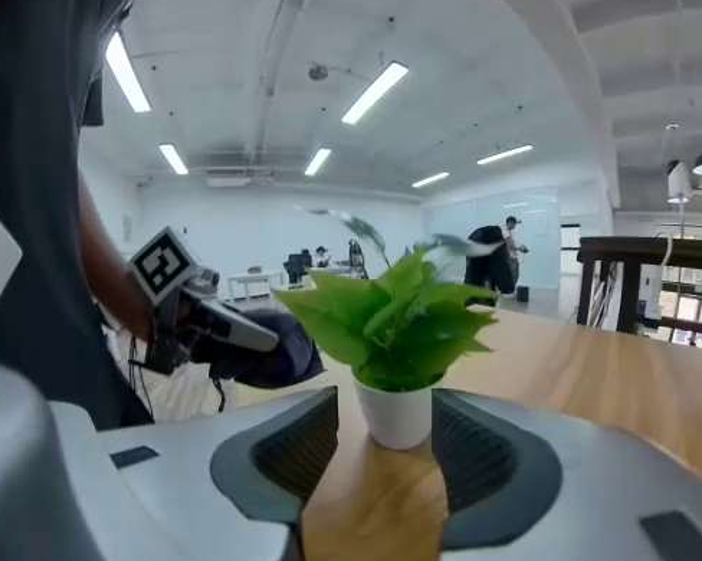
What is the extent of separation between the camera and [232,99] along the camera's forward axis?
243.9 cm

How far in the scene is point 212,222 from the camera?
4398mm

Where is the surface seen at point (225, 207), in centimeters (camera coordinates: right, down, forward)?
(-285.8, -161.4, 447.5)

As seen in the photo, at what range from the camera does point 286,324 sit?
272 mm

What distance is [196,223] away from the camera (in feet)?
13.994

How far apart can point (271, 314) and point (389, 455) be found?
0.745ft

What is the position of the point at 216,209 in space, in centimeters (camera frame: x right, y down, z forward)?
(-303.3, -157.0, 440.1)

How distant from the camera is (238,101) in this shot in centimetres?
249.5

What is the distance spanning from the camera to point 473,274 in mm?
1781

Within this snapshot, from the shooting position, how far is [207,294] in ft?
0.827

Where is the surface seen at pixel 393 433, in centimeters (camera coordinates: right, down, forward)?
(4.3, 16.9, 20.5)

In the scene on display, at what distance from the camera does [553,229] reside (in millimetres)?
3331

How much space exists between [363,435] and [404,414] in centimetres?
9.4

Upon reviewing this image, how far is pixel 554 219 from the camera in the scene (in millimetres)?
3285
